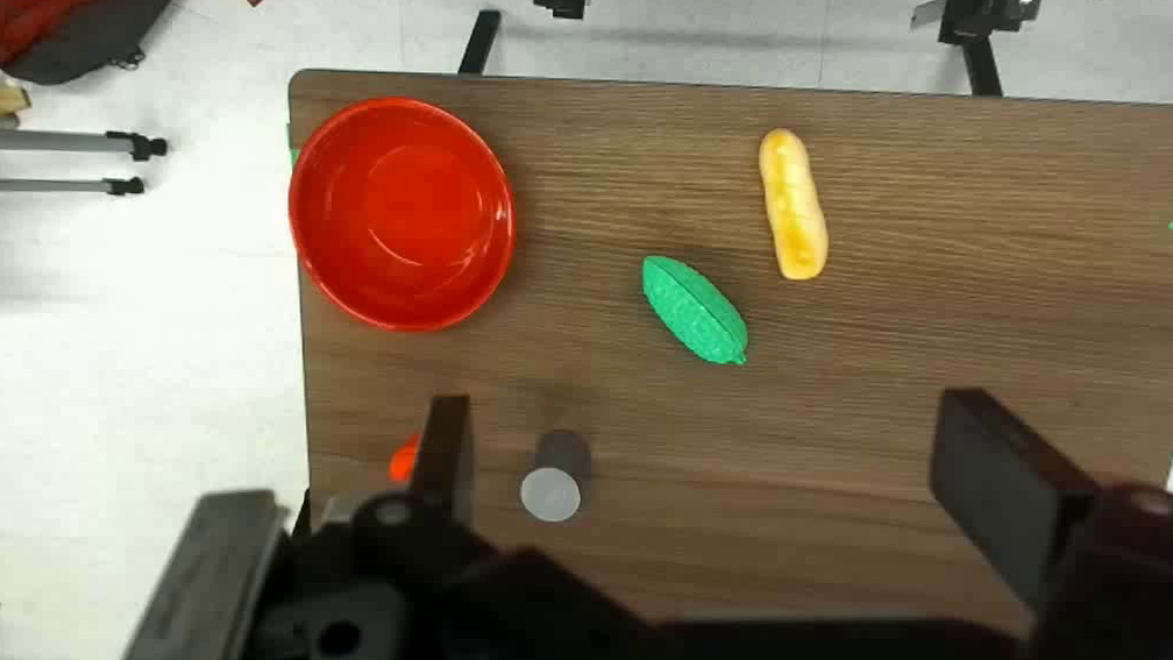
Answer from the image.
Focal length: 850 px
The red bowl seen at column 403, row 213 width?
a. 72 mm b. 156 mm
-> b. 156 mm
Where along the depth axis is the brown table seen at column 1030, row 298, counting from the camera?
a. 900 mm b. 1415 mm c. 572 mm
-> c. 572 mm
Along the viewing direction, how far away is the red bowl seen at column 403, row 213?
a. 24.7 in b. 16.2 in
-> a. 24.7 in
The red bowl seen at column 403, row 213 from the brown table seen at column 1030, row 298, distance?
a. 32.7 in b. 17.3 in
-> b. 17.3 in
